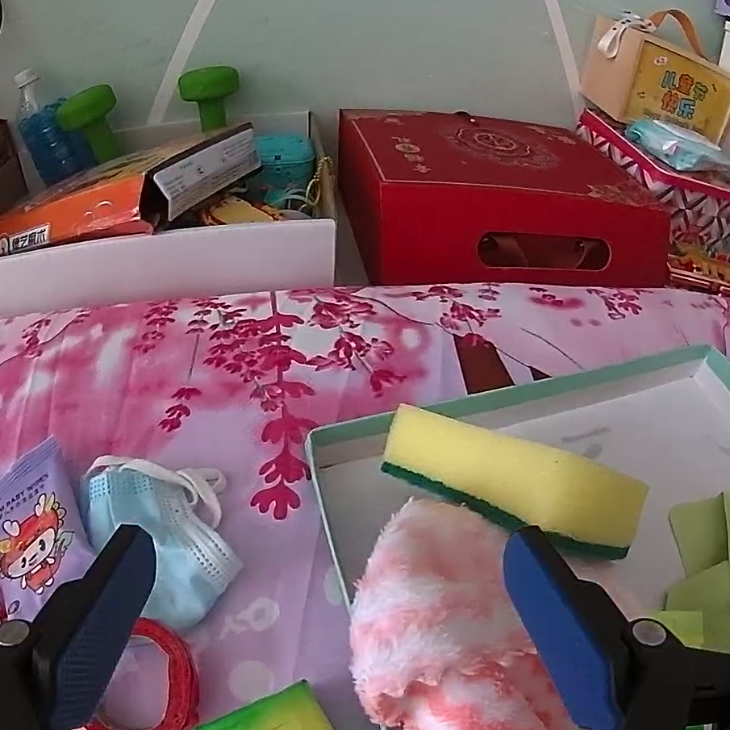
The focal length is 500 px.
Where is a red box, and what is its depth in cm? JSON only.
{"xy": [451, 198], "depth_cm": 39.1}
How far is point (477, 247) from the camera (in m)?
0.41
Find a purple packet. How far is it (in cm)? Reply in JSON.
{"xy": [30, 507], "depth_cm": 21.1}
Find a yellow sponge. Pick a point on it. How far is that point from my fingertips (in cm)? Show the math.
Where the fingertips would meet: pixel (325, 527), depth ≈ 13.1 cm
Yellow sponge: pixel (514, 482), depth ≈ 14.5 cm
Ahead = object depth - fingertip depth = 14.5 - 13.1 = 1.4 cm
Right of the fingertips ≈ 5.9 cm
Down from the fingertips ≈ -0.9 cm
Distance = √(ahead² + right² + down²) = √(1.4² + 5.9² + (-0.9)²) = 6.1 cm
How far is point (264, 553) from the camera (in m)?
0.22
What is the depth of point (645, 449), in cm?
24.9
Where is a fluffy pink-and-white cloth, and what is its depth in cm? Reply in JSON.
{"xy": [447, 664], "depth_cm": 10.7}
